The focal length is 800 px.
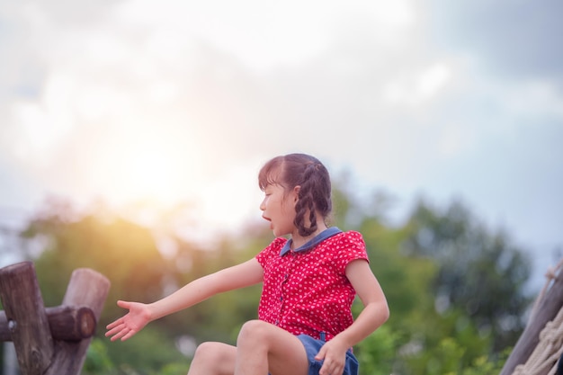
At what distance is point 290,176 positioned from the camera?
3.12m

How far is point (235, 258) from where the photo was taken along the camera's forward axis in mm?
23281

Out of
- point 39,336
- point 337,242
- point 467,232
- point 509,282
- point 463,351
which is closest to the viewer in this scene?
point 337,242

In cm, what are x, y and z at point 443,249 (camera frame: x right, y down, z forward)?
(660, 252, 3241)

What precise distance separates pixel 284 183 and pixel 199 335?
1882cm

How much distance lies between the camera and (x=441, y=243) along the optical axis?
110 ft

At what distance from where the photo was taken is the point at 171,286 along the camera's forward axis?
811 inches

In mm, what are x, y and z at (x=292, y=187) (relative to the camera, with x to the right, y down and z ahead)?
(44, 0, 3105)

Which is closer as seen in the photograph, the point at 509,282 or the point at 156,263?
the point at 156,263

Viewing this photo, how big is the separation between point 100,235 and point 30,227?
2037mm

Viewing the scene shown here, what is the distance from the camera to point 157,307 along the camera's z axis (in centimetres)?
323

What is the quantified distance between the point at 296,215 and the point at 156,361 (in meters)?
16.4

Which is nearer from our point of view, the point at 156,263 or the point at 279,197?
the point at 279,197

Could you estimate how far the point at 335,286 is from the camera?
3064 millimetres

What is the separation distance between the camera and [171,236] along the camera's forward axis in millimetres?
21156

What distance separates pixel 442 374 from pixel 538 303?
2745mm

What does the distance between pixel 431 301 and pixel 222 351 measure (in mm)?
23870

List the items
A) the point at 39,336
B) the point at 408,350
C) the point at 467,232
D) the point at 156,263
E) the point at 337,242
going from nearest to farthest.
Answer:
the point at 337,242 → the point at 39,336 → the point at 408,350 → the point at 156,263 → the point at 467,232

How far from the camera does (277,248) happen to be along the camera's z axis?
337 cm

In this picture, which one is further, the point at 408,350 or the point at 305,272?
the point at 408,350

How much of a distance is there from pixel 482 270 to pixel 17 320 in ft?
81.6

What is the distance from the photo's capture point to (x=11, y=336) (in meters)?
4.38

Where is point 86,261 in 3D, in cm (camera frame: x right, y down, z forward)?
(-474, 180, 1944)
